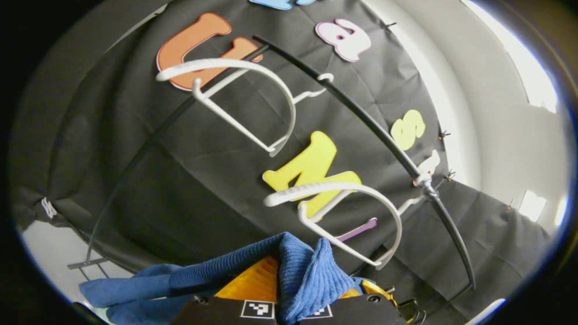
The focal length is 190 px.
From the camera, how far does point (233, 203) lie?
24.51 inches

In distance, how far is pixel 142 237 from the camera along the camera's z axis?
0.563 metres

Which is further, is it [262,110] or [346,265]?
[346,265]

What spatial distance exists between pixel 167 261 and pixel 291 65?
3.547ft

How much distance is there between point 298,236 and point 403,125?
731 mm

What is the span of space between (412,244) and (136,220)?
1.426 metres

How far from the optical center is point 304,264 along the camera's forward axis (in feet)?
0.322

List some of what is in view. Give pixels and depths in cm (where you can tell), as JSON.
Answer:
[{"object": "black rail", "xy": [380, 132], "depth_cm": 25.6}, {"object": "white hangers", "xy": [347, 218]}]

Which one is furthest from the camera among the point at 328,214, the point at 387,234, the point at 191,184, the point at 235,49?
the point at 387,234

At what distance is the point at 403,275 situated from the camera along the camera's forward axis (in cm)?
82.8

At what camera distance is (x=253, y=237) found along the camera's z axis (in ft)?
2.247

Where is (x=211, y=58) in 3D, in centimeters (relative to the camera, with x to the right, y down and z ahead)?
(-23.7, -37.0, 46.0)

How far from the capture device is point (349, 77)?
1.996 feet

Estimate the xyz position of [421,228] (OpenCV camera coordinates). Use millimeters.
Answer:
(793, 441, 847)

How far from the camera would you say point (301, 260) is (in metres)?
0.101

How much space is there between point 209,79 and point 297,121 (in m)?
0.320

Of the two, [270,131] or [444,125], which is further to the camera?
[444,125]

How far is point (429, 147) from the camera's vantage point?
0.807 metres
